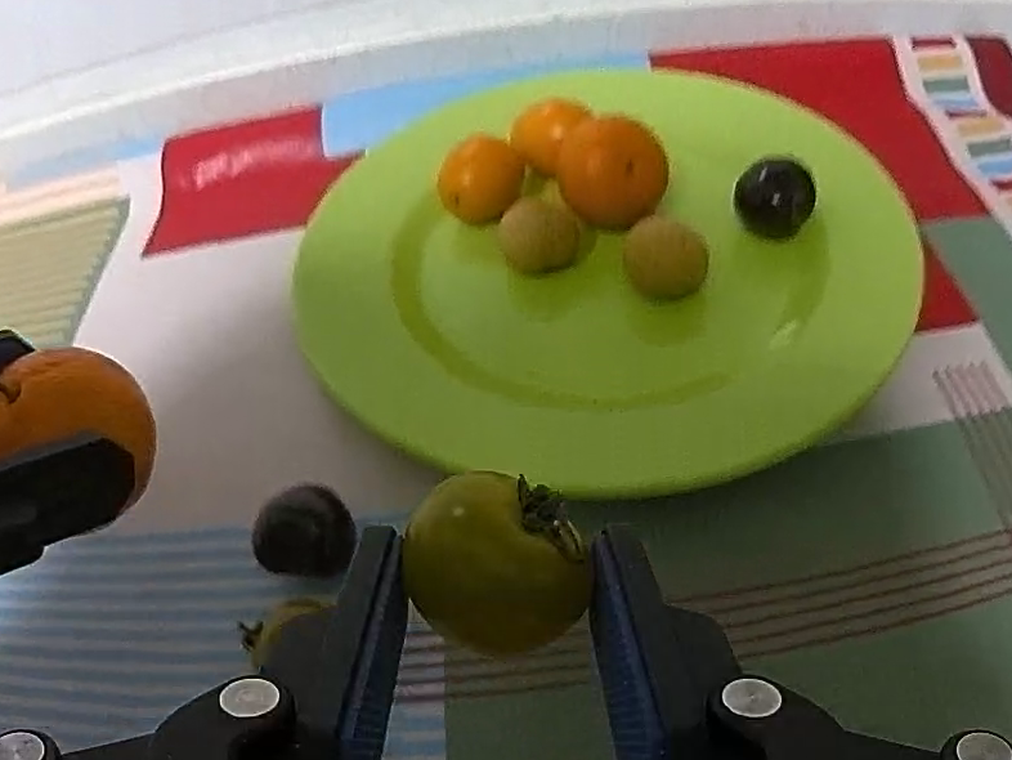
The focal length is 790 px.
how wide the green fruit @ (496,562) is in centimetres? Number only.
2.6
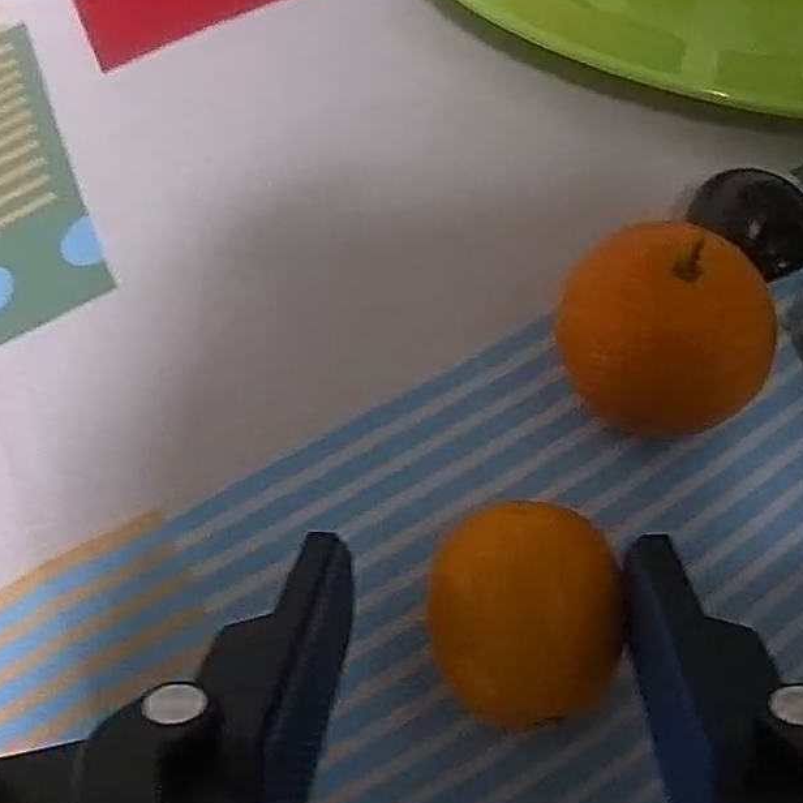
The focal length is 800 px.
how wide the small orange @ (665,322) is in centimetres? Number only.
3.8
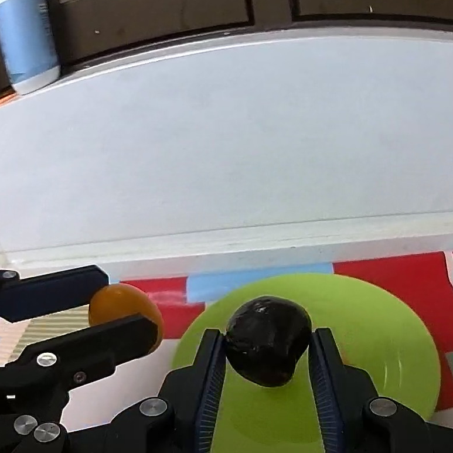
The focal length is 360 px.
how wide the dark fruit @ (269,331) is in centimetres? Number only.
2.6
